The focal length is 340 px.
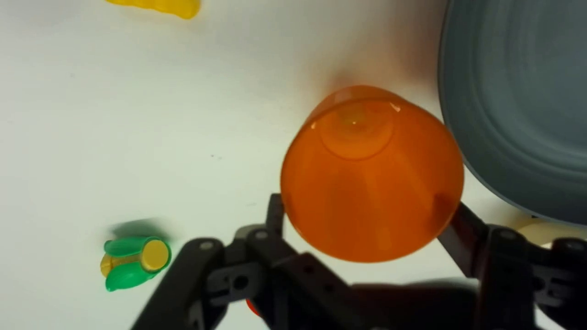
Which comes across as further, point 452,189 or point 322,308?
point 452,189

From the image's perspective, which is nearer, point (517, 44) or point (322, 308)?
point (322, 308)

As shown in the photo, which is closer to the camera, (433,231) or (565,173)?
(433,231)

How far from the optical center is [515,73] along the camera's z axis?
19.2cm

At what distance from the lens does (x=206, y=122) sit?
23.5cm

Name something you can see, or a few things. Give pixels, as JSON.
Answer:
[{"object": "small bright-orange plastic cup", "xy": [366, 192]}]

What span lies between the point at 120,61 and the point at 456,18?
20.0 cm

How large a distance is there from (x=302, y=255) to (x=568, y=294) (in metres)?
0.09

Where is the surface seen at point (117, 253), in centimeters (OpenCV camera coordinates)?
(-15.7, 7.8, 29.9)

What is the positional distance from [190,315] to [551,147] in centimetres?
23.4

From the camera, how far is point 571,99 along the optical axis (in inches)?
7.81

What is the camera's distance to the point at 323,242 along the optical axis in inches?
5.62

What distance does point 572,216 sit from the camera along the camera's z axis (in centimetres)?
21.3

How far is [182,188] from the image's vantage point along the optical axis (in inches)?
10.92

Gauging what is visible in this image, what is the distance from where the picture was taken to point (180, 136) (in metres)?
0.24

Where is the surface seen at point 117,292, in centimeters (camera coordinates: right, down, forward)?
(-20.8, 14.9, 39.6)

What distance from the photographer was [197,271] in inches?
3.92

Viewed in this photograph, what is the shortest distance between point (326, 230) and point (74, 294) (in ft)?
1.33
